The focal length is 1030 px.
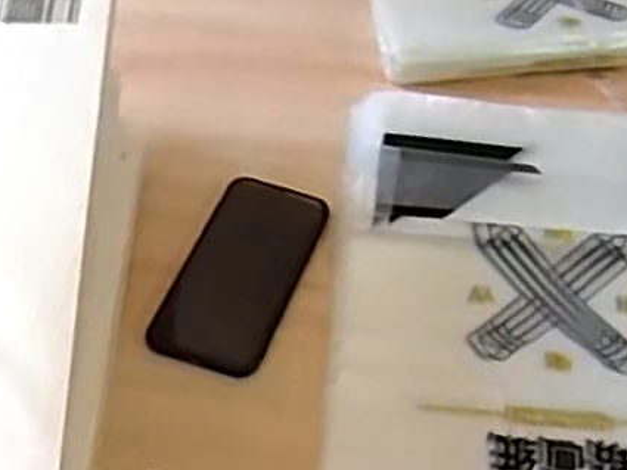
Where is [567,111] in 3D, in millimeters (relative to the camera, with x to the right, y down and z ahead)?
(195, -95, 770)

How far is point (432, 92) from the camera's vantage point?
78.2cm

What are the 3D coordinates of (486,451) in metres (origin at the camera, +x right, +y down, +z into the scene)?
(0.107, 0.132, 0.630)

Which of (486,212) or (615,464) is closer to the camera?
(615,464)

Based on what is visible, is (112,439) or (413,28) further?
(413,28)

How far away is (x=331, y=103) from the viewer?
0.78m

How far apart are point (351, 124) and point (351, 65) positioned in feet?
0.20

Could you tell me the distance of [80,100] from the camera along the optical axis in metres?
0.56

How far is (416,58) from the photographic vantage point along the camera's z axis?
2.592 feet

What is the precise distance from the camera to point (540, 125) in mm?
763

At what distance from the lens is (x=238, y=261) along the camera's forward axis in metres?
0.70

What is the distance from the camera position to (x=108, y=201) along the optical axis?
2.354 feet

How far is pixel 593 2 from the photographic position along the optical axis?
81.6 centimetres

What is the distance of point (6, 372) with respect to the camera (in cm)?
47.1

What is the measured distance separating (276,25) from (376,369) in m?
0.31

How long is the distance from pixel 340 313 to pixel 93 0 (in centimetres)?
24.8

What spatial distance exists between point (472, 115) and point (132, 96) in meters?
0.25

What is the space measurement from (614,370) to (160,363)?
29.0 cm

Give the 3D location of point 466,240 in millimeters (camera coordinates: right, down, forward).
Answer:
(106, 4, 701)

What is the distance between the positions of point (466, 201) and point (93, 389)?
0.938 feet
